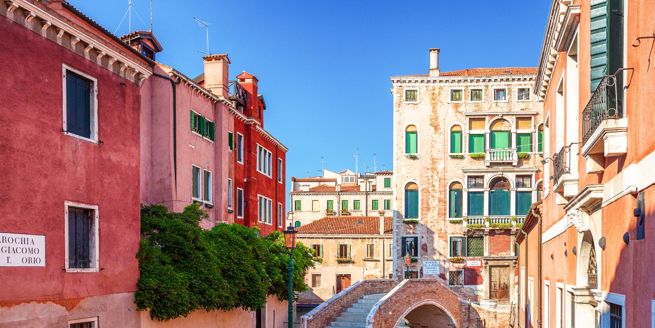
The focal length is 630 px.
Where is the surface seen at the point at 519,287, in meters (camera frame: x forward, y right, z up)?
(22.95, 6.96, -4.47)

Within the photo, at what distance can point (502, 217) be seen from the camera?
96.3 feet

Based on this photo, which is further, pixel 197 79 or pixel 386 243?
pixel 386 243

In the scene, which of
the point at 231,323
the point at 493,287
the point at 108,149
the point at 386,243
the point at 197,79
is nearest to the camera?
the point at 108,149

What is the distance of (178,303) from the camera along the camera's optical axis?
38.5 ft

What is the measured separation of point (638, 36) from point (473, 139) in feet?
84.9

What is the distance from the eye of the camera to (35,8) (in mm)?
8787

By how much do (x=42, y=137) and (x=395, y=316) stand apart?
54.6 ft

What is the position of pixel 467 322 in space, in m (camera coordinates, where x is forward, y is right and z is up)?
(27.43, 6.08, -6.90)

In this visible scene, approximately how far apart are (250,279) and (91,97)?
21.0ft

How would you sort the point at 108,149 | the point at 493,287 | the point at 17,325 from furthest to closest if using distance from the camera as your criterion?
the point at 493,287 → the point at 108,149 → the point at 17,325

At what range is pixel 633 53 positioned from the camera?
519 cm

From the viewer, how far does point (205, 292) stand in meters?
12.6

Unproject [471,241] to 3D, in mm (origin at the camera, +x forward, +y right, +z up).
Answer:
(29927, 6827, -3681)

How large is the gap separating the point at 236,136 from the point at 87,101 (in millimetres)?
10424

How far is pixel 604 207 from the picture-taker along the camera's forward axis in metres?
6.38

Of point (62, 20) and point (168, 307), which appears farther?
point (168, 307)

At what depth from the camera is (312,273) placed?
39.6 m

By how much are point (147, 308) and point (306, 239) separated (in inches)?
1124

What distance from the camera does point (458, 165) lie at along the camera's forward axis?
30.5m

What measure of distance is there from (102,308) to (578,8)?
8344 mm

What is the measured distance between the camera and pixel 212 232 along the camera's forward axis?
49.2 feet

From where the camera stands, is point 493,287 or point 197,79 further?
point 493,287
